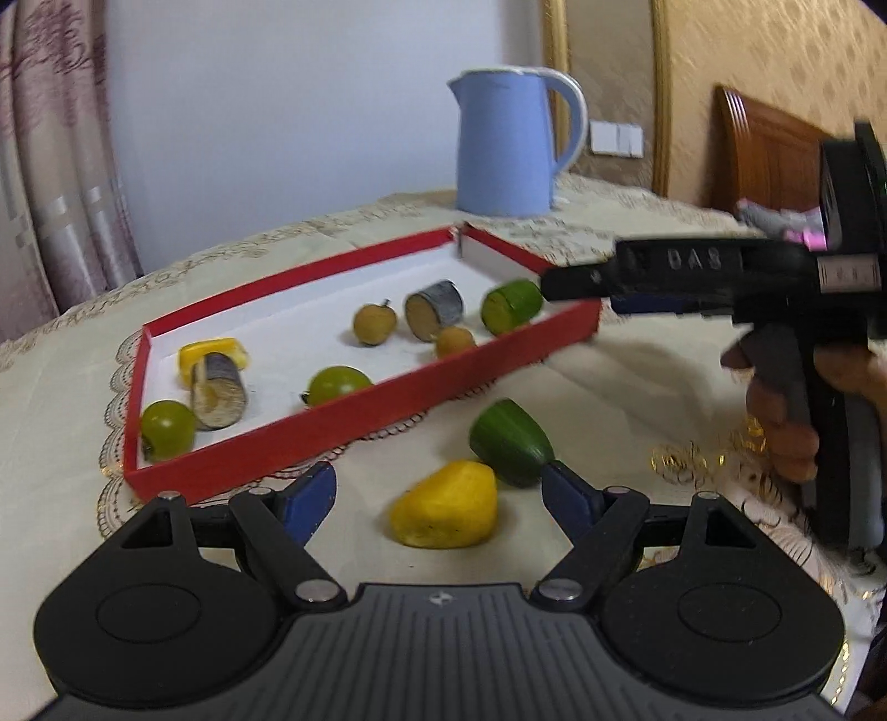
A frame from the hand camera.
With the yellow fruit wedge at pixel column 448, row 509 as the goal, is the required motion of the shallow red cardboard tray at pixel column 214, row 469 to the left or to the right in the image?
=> right
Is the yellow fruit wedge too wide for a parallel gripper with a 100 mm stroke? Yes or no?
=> no
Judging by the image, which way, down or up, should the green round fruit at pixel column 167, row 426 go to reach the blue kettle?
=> up
